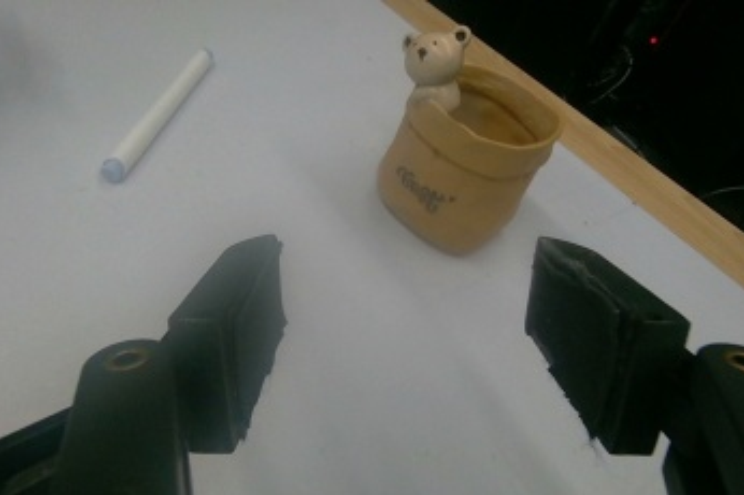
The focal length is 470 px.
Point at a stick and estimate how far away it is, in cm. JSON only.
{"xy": [158, 119], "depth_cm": 28.7}
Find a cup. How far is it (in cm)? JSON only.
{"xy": [467, 175], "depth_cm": 22.9}
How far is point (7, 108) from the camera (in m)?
0.28
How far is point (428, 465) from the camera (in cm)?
18.7
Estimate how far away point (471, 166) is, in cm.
22.3
